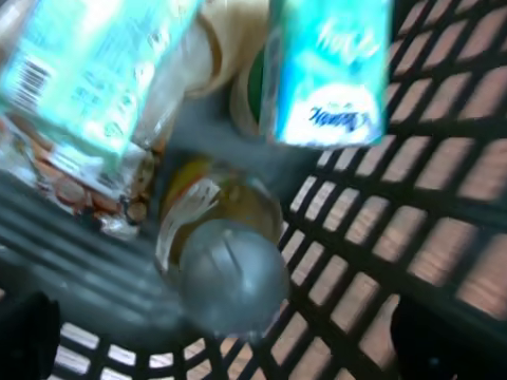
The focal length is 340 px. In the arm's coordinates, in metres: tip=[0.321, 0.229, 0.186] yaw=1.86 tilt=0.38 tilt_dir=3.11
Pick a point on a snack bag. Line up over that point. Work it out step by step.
Snack bag: at (76, 186)
Going straight down, the gripper lands at: (206, 299)
Offset right in the picture ≈ -0.079 m
Offset up in the picture ≈ 0.021 m
Picture right, in the arm's axes = (cos(yaw), sin(yaw)) = (cos(1.86), sin(1.86)) = (-0.285, 0.958)
Picture up, in the arm's axes = (-sin(yaw), cos(yaw)) = (-0.958, -0.285)
Move = offset right × picture right + offset up × picture up = -0.079 × (-0.285, 0.958) + 0.021 × (-0.958, -0.285) = (0.002, -0.082) m
Target = tip + move = (0.321, 0.229) + (0.002, -0.082) = (0.323, 0.147) m
Length of the move = √(0.002² + (-0.082)²) = 0.082 m
Already lined up (within 0.02 m)? 0.082 ≥ 0.02, so no
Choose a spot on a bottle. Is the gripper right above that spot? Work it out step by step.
Bottle: at (223, 264)
Going straight down, the gripper lands at: (206, 299)
Offset right in the picture ≈ 0.005 m
Offset up in the picture ≈ 0.010 m
Picture right, in the arm's axes = (cos(yaw), sin(yaw)) = (cos(1.86), sin(1.86)) = (-0.285, 0.958)
Picture up, in the arm's axes = (-sin(yaw), cos(yaw)) = (-0.958, -0.285)
Move = offset right × picture right + offset up × picture up = 0.005 × (-0.285, 0.958) + 0.010 × (-0.958, -0.285) = (-0.011, 0.002) m
Target = tip + move = (0.321, 0.229) + (-0.011, 0.002) = (0.310, 0.231) m
Length of the move = √((-0.011)² + 0.002²) = 0.011 m
Lined up (within 0.02 m)? 0.011 < 0.02, so yes
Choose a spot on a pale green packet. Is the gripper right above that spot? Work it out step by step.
Pale green packet: at (85, 74)
Going straight down, the gripper lands at: (206, 299)
Offset right in the picture ≈ -0.063 m
Offset up in the picture ≈ 0.094 m
Picture right, in the arm's axes = (cos(yaw), sin(yaw)) = (cos(1.86), sin(1.86)) = (-0.285, 0.958)
Picture up, in the arm's axes = (-sin(yaw), cos(yaw)) = (-0.958, -0.285)
Move = offset right × picture right + offset up × picture up = -0.063 × (-0.285, 0.958) + 0.094 × (-0.958, -0.285) = (-0.072, -0.087) m
Target = tip + move = (0.321, 0.229) + (-0.072, -0.087) = (0.249, 0.142) m
Length of the move = √((-0.072)² + (-0.087)²) = 0.113 m
Lined up (within 0.02 m)? 0.113 ≥ 0.02, so no
